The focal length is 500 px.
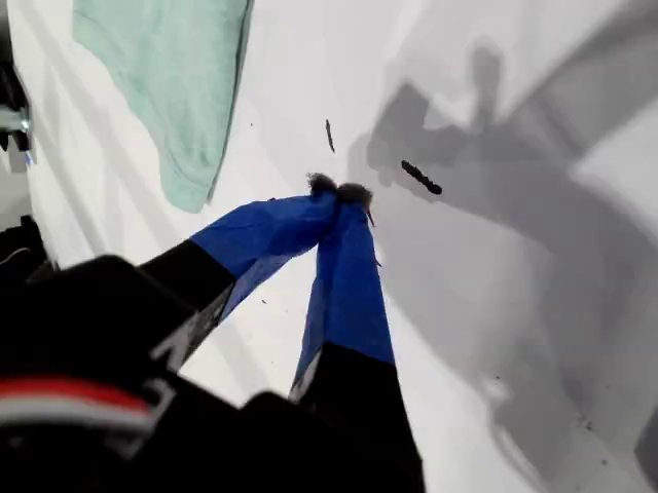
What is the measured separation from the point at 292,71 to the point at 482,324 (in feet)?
0.41

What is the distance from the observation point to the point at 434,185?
0.17 meters

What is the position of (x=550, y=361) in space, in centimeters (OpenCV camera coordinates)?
(7.1, 3.7, 16.1)

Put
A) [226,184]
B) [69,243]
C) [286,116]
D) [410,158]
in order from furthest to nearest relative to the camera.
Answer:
[69,243]
[226,184]
[286,116]
[410,158]

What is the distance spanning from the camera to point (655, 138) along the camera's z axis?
12.3cm

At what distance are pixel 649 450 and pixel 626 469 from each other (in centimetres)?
1.1

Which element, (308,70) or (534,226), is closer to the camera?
(534,226)

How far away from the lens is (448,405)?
20.0 cm

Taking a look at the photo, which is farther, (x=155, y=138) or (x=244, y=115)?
(x=155, y=138)

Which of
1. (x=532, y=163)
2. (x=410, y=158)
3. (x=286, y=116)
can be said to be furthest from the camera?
(x=286, y=116)

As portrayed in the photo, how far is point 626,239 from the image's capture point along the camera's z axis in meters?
0.13

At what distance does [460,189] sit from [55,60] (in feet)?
1.27

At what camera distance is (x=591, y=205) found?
13.9 centimetres

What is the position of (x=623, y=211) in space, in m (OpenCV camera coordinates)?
(0.078, -0.009, 0.133)

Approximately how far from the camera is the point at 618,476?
0.16m

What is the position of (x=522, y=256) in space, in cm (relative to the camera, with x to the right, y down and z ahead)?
(6.1, 0.3, 15.8)

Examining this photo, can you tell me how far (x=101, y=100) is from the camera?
36.9cm

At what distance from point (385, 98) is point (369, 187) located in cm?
3.5

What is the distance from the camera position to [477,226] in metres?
0.17

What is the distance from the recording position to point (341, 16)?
7.24 inches

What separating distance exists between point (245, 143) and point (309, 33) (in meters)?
0.07

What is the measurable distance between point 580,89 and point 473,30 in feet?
0.12

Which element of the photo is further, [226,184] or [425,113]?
[226,184]
